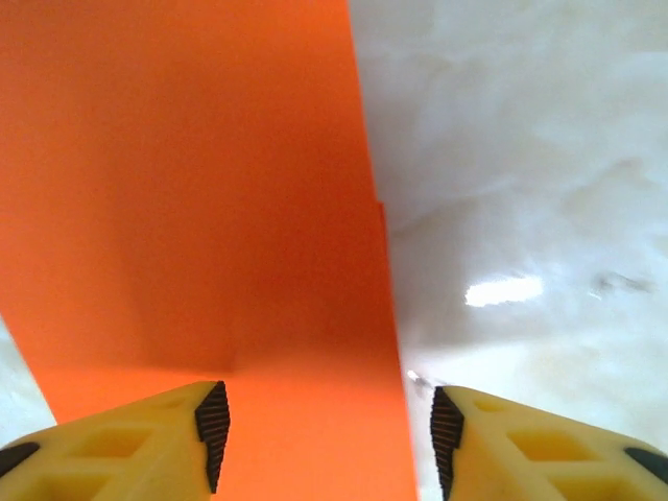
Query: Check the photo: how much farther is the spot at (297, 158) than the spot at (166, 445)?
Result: About 2.6 centimetres
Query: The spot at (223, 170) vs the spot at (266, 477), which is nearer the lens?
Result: The spot at (223, 170)
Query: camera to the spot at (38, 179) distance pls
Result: About 9.5 centimetres
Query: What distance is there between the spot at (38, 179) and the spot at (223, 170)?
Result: About 4.4 centimetres
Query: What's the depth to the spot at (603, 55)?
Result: About 8.4 centimetres
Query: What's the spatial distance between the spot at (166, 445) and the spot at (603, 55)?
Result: About 11.2 centimetres
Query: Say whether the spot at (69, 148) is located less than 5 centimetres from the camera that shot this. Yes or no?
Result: No
